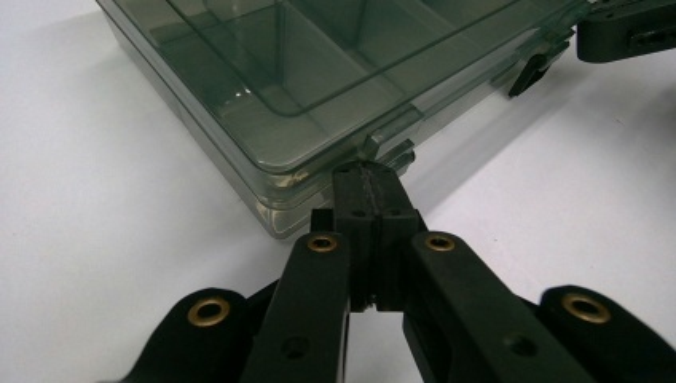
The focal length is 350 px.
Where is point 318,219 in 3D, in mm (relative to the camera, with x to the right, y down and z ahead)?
(-5, 7, 89)

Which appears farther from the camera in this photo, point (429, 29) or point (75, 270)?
point (429, 29)

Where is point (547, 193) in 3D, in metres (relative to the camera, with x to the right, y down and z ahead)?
(0.095, 0.001, 0.157)

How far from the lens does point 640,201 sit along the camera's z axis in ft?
0.537

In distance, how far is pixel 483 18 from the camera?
131 millimetres

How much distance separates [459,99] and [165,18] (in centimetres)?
11.0

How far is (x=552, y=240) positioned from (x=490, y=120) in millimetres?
65

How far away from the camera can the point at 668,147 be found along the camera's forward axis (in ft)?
0.611

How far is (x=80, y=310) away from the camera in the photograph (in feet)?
0.346

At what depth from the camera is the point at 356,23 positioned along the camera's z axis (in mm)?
163

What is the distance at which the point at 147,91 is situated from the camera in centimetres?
14.9

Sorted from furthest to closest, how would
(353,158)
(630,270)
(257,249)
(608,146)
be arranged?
(608,146)
(630,270)
(257,249)
(353,158)

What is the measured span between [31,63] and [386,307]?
0.581 ft

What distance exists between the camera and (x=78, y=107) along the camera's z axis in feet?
0.460

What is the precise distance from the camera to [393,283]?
83 millimetres

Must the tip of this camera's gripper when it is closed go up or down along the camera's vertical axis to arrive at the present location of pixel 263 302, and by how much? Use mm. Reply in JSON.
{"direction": "down", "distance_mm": 21}

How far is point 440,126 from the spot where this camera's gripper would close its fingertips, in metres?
0.068

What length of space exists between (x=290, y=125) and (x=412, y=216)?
0.133ft

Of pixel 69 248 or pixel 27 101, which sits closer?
pixel 69 248

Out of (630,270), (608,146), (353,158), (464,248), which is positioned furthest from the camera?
(608,146)

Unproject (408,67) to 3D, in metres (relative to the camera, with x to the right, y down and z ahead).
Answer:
(0.023, -0.040, 0.112)

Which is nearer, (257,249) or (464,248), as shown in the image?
(464,248)

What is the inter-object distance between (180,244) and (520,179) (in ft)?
0.478

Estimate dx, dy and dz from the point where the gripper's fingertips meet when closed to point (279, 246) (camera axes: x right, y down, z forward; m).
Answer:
(-0.031, 0.018, 0.013)

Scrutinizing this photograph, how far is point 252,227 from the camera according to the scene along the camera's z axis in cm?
12.7

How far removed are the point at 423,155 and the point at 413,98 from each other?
53mm

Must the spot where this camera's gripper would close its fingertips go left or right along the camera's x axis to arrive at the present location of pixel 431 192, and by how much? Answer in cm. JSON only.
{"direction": "right", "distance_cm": 3.0}
